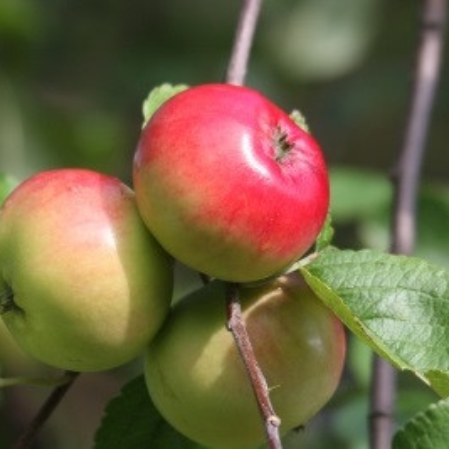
> What's the range from the camera to the green apple seen at [78, 271]? Report lengths in centimetres.
About 63.3 cm from the camera.
